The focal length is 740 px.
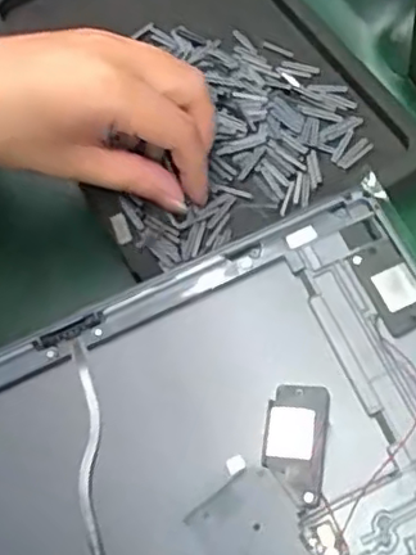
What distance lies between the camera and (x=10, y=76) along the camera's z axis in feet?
1.06

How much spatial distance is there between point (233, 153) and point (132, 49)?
75mm

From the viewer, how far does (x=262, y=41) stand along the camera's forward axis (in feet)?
1.34

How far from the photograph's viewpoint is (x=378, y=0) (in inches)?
16.75

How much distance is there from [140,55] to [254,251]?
0.351 ft

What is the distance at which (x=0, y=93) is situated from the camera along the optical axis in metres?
0.32

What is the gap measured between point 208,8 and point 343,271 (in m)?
0.22

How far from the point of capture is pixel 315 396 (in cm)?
25.6

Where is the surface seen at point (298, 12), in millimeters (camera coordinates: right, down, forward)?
(51, -149, 408)

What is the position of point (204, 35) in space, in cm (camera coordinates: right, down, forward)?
(-0.1, -13.8, 42.2)

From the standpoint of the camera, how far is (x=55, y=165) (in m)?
0.34

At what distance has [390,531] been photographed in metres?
0.23

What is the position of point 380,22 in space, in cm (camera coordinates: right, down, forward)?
(10.2, -15.1, 42.4)

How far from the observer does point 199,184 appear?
35.8cm

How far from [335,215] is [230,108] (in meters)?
0.12

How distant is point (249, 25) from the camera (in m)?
0.42

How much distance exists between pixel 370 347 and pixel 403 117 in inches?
5.84
